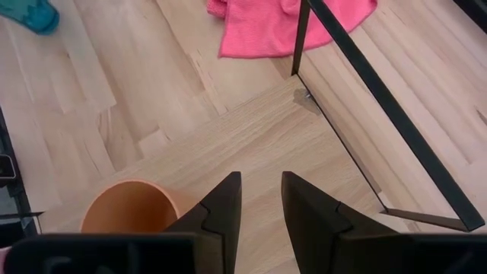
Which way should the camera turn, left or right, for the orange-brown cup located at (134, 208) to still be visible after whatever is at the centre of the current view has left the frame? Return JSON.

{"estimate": "left"}

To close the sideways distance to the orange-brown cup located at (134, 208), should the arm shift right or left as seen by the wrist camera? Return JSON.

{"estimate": "left"}

